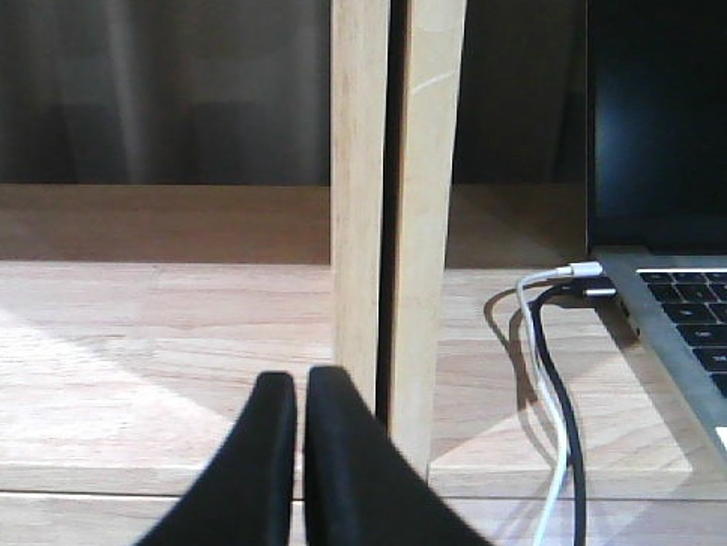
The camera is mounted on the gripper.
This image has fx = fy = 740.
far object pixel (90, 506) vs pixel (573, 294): pixel (573, 294)
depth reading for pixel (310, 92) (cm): 64
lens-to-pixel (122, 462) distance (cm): 33
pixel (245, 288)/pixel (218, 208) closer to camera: pixel (245, 288)
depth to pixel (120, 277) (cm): 46
